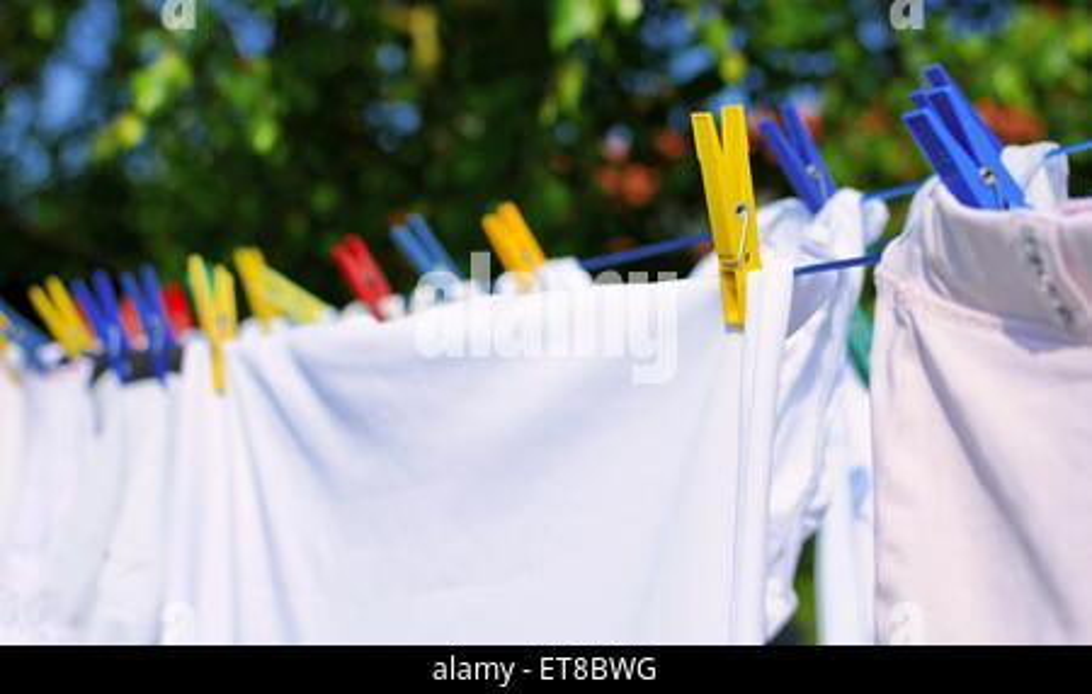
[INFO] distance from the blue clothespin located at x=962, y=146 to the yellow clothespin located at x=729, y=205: 87 millimetres
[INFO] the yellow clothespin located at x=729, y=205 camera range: 796 millimetres
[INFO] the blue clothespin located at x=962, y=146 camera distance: 756 millimetres
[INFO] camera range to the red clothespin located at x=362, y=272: 1063 millimetres
